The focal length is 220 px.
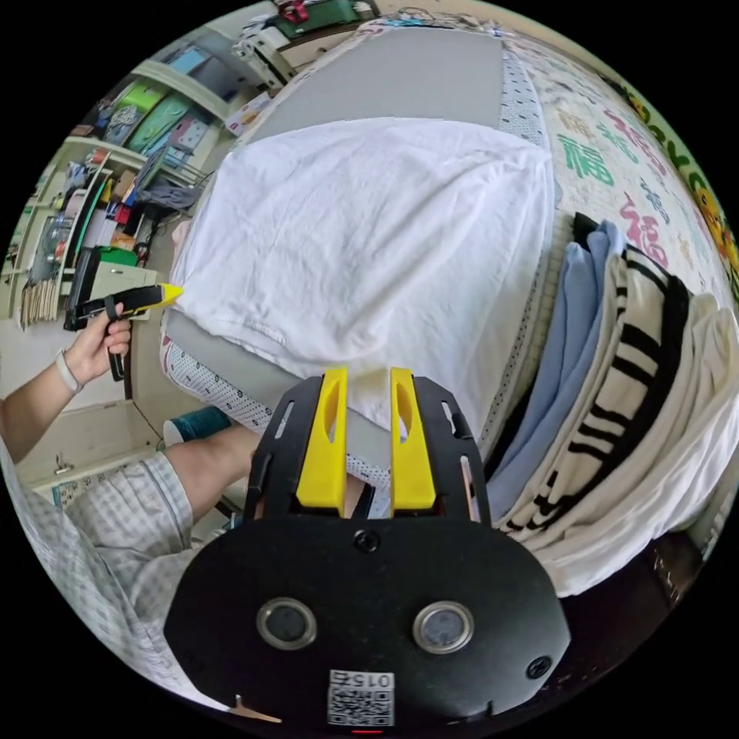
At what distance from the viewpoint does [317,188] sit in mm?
174

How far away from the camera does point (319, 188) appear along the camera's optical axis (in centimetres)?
17.4

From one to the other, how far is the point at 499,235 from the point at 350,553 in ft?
0.759

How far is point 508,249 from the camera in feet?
0.492

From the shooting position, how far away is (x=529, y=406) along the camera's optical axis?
0.163 m

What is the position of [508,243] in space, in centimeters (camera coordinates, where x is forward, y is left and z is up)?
(14.9, -12.0, 11.7)

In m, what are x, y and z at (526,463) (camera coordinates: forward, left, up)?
(0.162, -0.143, -0.080)

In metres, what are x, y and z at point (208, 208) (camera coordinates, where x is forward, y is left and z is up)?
(0.207, 0.239, 0.245)

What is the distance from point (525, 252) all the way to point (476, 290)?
6.4 cm

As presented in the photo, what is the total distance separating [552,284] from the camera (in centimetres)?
14.3

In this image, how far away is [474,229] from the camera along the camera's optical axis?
0.153 metres

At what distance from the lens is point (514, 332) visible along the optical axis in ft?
0.528

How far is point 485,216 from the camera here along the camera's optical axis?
0.149m

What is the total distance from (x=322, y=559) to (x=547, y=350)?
0.682 ft

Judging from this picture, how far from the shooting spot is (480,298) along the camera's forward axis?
16.4 cm

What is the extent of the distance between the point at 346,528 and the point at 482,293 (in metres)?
0.187
